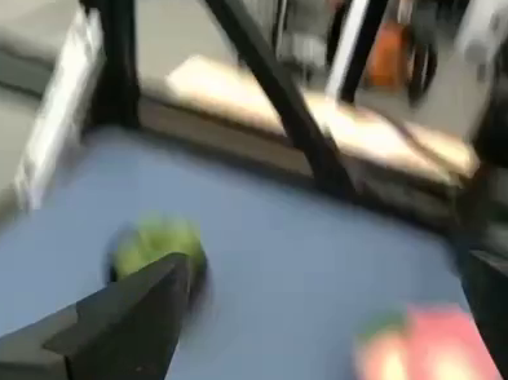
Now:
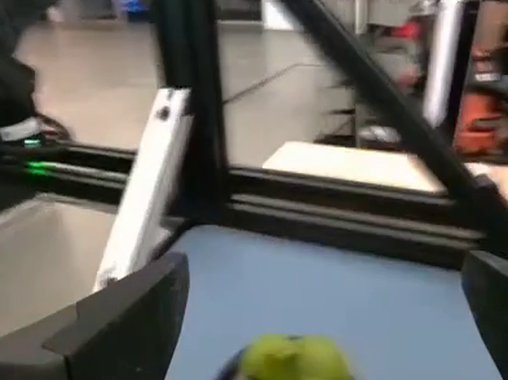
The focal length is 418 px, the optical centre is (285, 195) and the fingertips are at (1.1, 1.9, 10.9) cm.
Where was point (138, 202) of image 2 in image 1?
[55, 119]
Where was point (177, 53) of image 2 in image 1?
out of view
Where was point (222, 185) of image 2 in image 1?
[132, 100]
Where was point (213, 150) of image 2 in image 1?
[125, 67]
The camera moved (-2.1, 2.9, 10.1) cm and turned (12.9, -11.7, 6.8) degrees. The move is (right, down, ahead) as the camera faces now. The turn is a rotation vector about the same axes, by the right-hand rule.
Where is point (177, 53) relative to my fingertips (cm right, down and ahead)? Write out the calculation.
In image 1: out of view, so can't triangulate
Depth by eye ≈ 26.9 cm
Right of the camera = (x - centre x) * depth / focal length = (177 - 285) * 26.9 / 418 = -7.0 cm
Down from the camera = (y - centre y) * depth / focal length = (53 - 195) * 26.9 / 418 = -9.1 cm
Offset = (right, down, depth) - fingertips = (-7.0, -9.1, 26.9) - (1.1, 1.9, 10.9) = (-8.1, -11.0, 16.0) cm
Between the fingers? no
